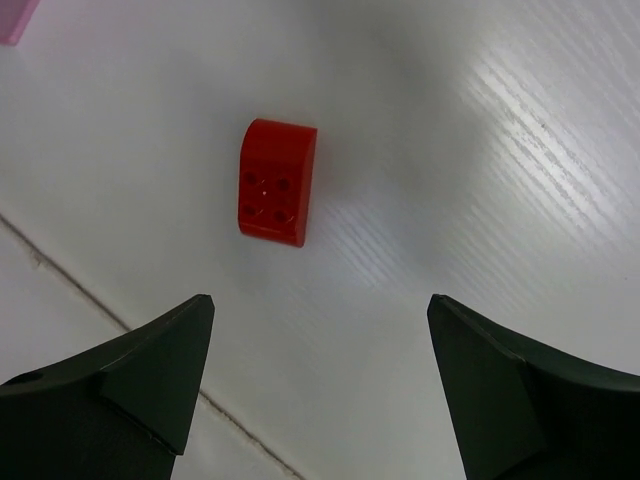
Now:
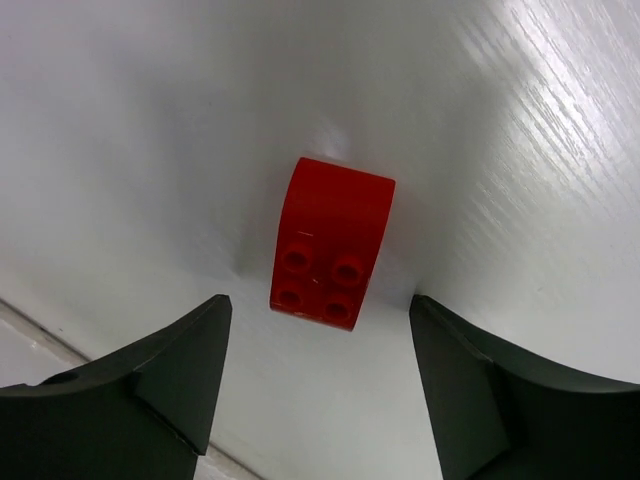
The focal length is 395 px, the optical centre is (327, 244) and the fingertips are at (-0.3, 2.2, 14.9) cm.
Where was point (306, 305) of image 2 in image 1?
[260, 216]
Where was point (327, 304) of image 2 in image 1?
[273, 212]
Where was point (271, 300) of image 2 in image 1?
[239, 220]
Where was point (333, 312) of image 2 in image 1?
[278, 218]
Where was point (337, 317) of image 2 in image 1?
[281, 221]
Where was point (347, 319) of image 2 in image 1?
[287, 223]
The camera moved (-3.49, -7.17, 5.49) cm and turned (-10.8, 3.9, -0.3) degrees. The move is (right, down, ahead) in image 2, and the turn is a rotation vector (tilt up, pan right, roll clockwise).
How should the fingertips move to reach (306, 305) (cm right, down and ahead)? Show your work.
Match in image 1: (260, 216)
Lens distortion: small
With the camera's turn undone = (260, 216) rotated by (10.8, -3.9, 0.3) degrees = (230, 138)
Parallax in y = 138 - 305 = -167 px
Pixels from centre = 138 - 244 = -106 px
Depth = (focal length * move down - pixels from centre * move ahead) / parallax = (395 * (-7.17) - (-106) * 5.49) / (-167) = (-2832.15 - (-581.94)) / (-167) = -2250.21 / (-167) = 13.5 cm
Right of the camera = (x - centre x) * depth / focal length = (306 - 327) * 13.5 / 395 = -0.7 cm
Down from the camera = (y - centre y) * depth / focal length = (305 - 244) * 13.5 / 395 = 2.1 cm
Offset = (right, down, depth) - fingertips = (-0.7, 2.1, 13.5) - (-0.3, 2.2, 14.9) = (-0.4, -0.1, -1.4) cm
If I closed now, would that point be between the fingertips? maybe
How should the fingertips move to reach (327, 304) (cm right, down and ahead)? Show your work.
Match in image 1: (273, 212)
Lens distortion: small
With the camera's turn undone = (273, 212) rotated by (10.8, -3.9, 0.3) degrees = (243, 134)
Parallax in y = 134 - 304 = -170 px
Pixels from centre = 134 - 244 = -110 px
Depth = (focal length * move down - pixels from centre * move ahead) / parallax = (395 * (-7.17) - (-110) * 5.49) / (-170) = (-2832.15 - (-603.9)) / (-170) = -2228.25 / (-170) = 13.1 cm
Right of the camera = (x - centre x) * depth / focal length = (327 - 327) * 13.1 / 395 = 0.0 cm
Down from the camera = (y - centre y) * depth / focal length = (304 - 244) * 13.1 / 395 = 2.0 cm
Offset = (right, down, depth) - fingertips = (0.0, 2.0, 13.1) - (-0.3, 2.2, 14.9) = (0.3, -0.2, -1.8) cm
If I closed now, would that point be between the fingertips? maybe
